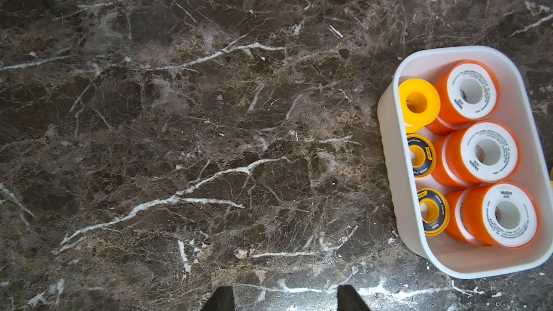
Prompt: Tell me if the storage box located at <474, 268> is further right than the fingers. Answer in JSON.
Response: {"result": true}

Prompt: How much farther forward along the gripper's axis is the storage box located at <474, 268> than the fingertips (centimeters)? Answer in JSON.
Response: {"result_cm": 10.1}

